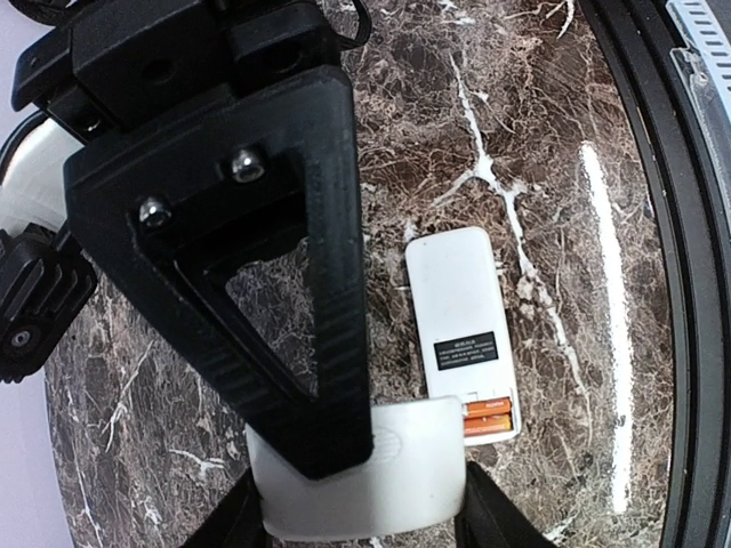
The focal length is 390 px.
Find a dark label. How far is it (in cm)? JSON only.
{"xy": [475, 348], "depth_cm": 22.0}
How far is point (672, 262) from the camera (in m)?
0.194
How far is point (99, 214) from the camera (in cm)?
7.0
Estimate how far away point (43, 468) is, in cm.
41.3
